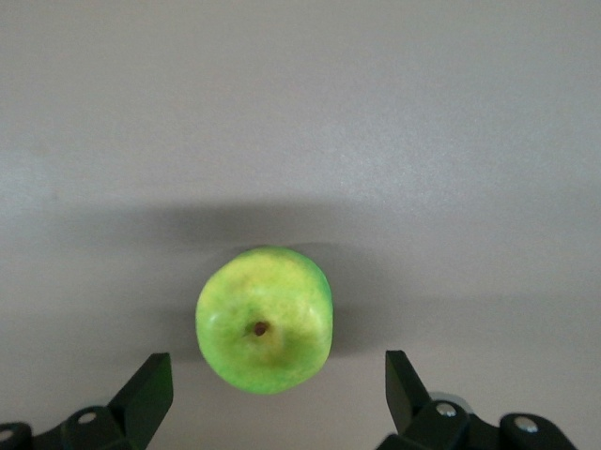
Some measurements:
(1) I need to know: is the spot at <67, 49> over 100 mm from the camera? Answer yes or no.
Solution: yes
(2) What distance is the spot at <345, 341> from the camera at? Give it in millimeters.
Solution: approximately 251 mm
(3) Judging from the image, how far is the spot at <115, 378> from the apple at <265, 319>? Give it in millimeters.
Solution: approximately 146 mm
(4) What's the distance to the apple at <265, 319> from the camera position? Give it in millimeters.
Solution: approximately 191 mm
(5) Depth estimate for the spot at <362, 193>, please. Give it in millimeters.
Solution: approximately 241 mm
